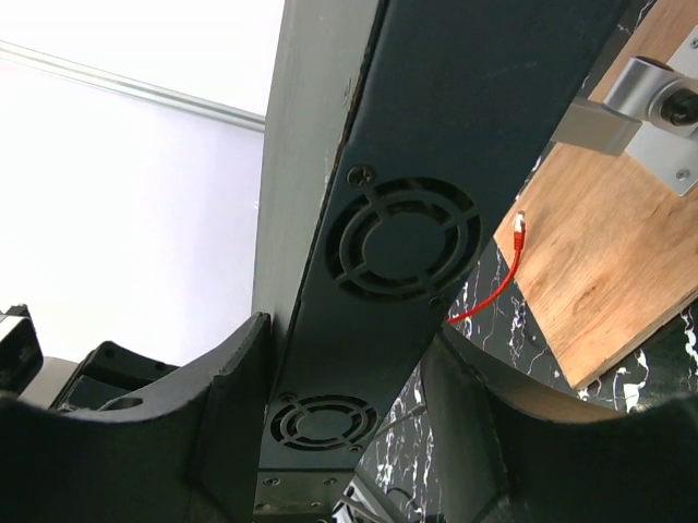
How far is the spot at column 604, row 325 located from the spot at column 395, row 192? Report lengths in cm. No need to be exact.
Roughly 35 cm.
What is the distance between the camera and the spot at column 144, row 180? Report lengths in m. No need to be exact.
Roughly 0.91 m.
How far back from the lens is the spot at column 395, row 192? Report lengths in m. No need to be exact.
Roughly 0.09 m.
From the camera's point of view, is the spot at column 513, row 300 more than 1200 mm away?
No.
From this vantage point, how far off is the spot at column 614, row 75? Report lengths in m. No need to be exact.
Roughly 0.40 m.
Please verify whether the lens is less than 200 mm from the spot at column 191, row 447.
Yes.
